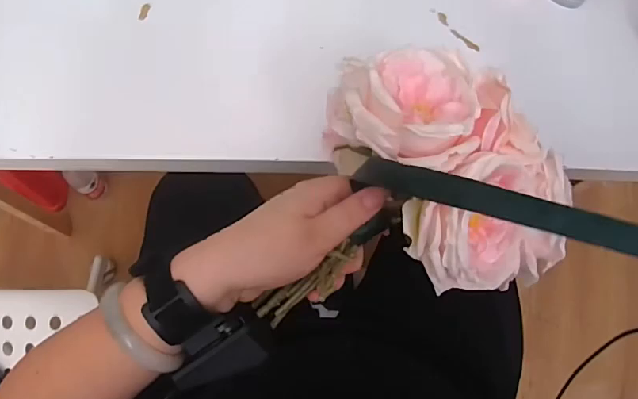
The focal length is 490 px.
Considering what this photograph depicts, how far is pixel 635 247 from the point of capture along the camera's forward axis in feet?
0.63

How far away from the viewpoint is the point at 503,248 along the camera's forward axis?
0.27 m

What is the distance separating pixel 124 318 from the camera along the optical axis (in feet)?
0.94

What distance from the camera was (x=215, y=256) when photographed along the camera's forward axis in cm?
29.2

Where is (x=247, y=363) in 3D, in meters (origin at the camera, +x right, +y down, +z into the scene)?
(-0.044, 0.109, 0.309)

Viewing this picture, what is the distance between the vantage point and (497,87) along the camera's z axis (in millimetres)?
263

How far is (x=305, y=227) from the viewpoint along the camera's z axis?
0.30 m

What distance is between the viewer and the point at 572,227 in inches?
7.94

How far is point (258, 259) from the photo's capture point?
295 millimetres

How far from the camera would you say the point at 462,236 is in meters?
0.23
